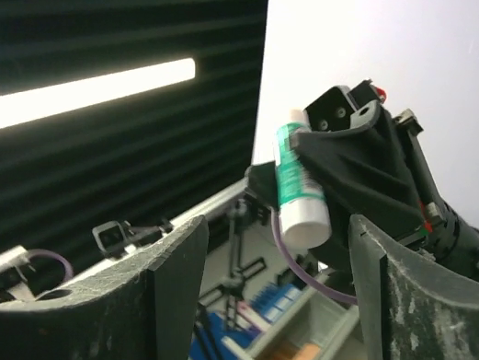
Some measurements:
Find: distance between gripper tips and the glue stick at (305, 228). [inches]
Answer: 0.5
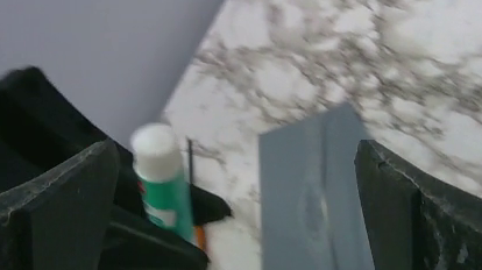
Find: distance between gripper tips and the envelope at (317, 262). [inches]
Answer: 13.6
